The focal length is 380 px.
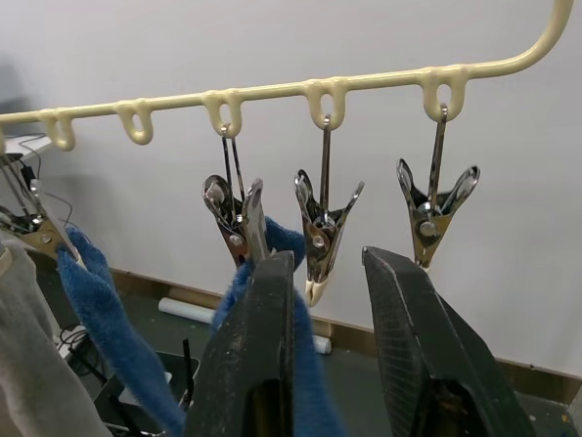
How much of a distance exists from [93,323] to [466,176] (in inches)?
8.97

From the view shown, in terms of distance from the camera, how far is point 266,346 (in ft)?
0.215

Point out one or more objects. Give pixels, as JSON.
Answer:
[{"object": "bare clip", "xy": [322, 227]}]

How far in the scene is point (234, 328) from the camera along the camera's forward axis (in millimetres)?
69

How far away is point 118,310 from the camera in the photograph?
23.0 centimetres

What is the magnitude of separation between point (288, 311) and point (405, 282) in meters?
0.025

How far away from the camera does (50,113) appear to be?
8.30 inches

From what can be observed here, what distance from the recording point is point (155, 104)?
20.5 cm

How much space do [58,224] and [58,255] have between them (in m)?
0.018

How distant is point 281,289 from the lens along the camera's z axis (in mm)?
79

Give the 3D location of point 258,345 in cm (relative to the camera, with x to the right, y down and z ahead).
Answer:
(-0.6, 2.2, 6.6)

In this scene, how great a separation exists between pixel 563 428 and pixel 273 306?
124.5 centimetres

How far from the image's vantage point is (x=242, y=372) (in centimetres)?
6.1

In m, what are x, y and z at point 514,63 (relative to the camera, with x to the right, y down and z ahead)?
(0.110, -0.076, 0.184)

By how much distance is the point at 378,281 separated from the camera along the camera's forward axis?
9.1cm
